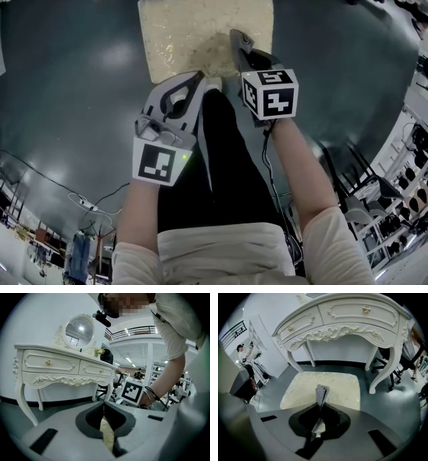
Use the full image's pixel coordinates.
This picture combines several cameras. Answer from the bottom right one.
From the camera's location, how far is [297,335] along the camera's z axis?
252 mm

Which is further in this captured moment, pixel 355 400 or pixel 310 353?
pixel 310 353

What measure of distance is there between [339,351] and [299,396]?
0.747m

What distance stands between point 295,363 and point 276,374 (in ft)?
3.643

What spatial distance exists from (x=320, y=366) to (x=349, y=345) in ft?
2.096

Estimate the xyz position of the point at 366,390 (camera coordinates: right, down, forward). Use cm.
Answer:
(55.5, 15.2, 48.9)

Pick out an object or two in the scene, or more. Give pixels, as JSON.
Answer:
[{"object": "grey cloth", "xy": [321, 392]}, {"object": "office chair", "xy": [385, 363]}, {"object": "white carved dressing table", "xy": [349, 319]}]

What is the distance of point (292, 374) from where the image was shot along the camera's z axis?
107.6 centimetres

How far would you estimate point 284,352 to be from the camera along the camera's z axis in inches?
16.25

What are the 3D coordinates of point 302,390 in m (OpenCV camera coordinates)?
(-0.083, 0.053, 0.203)

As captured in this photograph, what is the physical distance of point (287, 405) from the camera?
17.4 cm

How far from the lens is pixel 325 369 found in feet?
2.899

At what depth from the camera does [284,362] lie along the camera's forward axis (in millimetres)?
1270

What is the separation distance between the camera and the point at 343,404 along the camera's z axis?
135 millimetres

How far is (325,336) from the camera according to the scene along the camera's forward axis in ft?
0.726

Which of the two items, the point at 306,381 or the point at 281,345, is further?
the point at 281,345

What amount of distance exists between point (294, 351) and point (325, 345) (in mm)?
698

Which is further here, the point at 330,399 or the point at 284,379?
the point at 284,379
